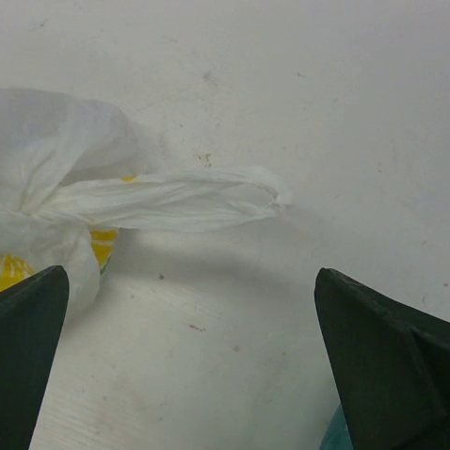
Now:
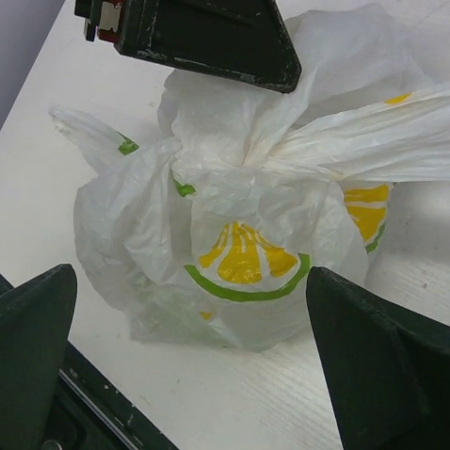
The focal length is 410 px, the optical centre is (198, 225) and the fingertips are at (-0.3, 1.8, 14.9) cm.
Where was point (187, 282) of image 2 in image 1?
out of view
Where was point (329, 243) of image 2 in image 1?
[78, 271]
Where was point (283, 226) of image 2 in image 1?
[47, 259]
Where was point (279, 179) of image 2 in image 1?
[47, 225]
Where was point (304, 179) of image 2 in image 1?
[66, 223]
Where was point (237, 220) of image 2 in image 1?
[11, 254]
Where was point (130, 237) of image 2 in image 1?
out of view
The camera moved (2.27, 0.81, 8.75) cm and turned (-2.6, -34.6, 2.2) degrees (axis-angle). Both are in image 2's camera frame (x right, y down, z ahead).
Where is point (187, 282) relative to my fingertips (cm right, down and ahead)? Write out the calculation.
Same point in image 1: out of view, so can't triangulate
Depth by eye ≈ 21.0 cm
Right of the camera = (x - centre x) · depth / focal length = (187 - 198) · 21.0 / 410 = -0.6 cm
Down from the camera = (y - centre y) · depth / focal length = (282 - 225) · 21.0 / 410 = 2.9 cm
Offset = (right, down, depth) - fingertips = (-0.6, 2.9, 21.0) - (-0.3, 1.8, 14.9) = (-0.3, 1.1, 6.1) cm
Between the fingers? no
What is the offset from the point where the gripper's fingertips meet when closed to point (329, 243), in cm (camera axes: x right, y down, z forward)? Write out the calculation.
Same point in image 1: (78, 271)
Lens distortion: small
Corrected for the turn = (78, 271) rotated by (2.6, 34.6, -2.2) degrees = (335, 252)
Disparity in y = 252 - 243 = 9 px, too small to triangulate
Depth by eye ≈ 20.1 cm
Right of the camera = (x - centre x) · depth / focal length = (329 - 198) · 20.1 / 410 = 6.4 cm
Down from the camera = (y - centre y) · depth / focal length = (243 - 225) · 20.1 / 410 = 0.9 cm
Offset = (right, down, depth) - fingertips = (6.4, 0.9, 20.1) - (-0.3, 1.8, 14.9) = (6.7, -0.9, 5.2) cm
Between the fingers? no
